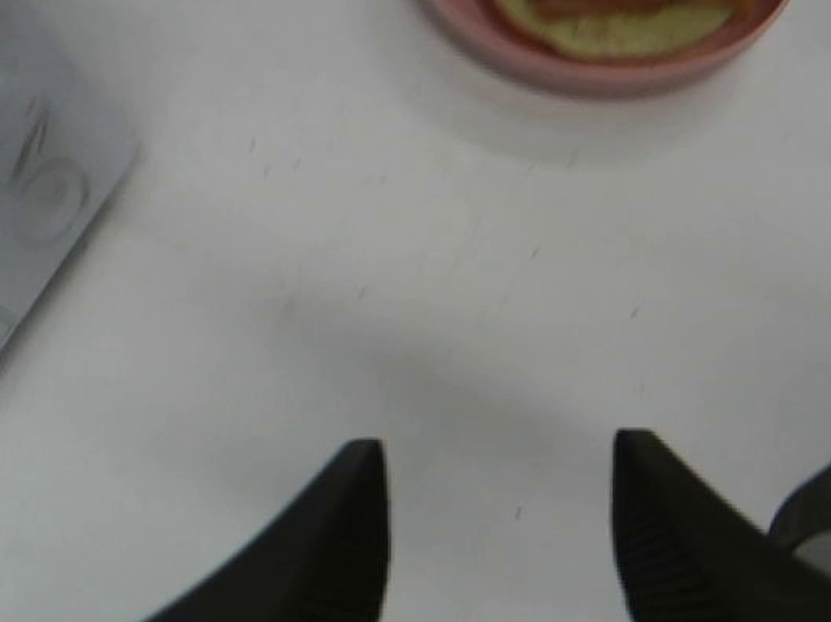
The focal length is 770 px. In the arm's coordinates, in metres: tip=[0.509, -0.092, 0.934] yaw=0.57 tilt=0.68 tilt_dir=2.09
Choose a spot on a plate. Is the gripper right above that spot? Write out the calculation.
Plate: pixel (605, 66)
Where the gripper would land: (465, 550)
Gap right in the picture ~ 0.061 m
Gap up in the picture ~ 0.221 m
Picture right, in the arm's axes = (cos(yaw), sin(yaw)) = (cos(0.57), sin(0.57)) = (0.842, 0.540)
Picture up, in the arm's axes = (-sin(yaw), cos(yaw)) = (-0.540, 0.842)
Move = gap right * picture right + gap up * picture up = 0.061 * (0.842, 0.540) + 0.221 * (-0.540, 0.842) = (-0.068, 0.219) m
Target = tip + move = (0.509, -0.092) + (-0.068, 0.219) = (0.441, 0.127) m
Distance to move = sqrt((-0.068)**2 + 0.219**2) = 0.229 m
Lined up (within 0.02 m)? 0.229 >= 0.02, so no
